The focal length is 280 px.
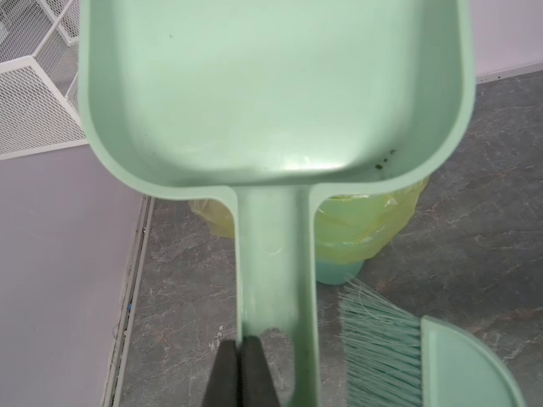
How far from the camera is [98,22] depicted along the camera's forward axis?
0.334ft

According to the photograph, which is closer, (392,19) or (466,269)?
(392,19)

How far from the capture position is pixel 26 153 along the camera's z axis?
301 mm

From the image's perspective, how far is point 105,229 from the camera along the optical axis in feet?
1.721

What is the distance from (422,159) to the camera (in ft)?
0.337

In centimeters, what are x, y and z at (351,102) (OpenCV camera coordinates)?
(3.4, -4.2, 12.9)

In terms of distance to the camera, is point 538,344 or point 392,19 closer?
point 392,19

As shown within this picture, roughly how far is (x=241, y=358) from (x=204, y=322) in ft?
1.361

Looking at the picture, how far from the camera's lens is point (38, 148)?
0.973 ft

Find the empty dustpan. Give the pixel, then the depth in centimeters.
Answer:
[274,61], 12.5 centimeters

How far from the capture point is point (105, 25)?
0.350ft

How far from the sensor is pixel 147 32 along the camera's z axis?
11.8cm

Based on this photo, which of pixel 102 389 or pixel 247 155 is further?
pixel 102 389

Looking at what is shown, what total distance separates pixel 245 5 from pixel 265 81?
32mm

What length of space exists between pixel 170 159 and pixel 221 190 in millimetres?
46

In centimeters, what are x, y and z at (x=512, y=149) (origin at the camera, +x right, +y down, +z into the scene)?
(40.3, -8.7, 53.5)

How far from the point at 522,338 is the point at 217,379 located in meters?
0.470

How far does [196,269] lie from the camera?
50.9 centimetres
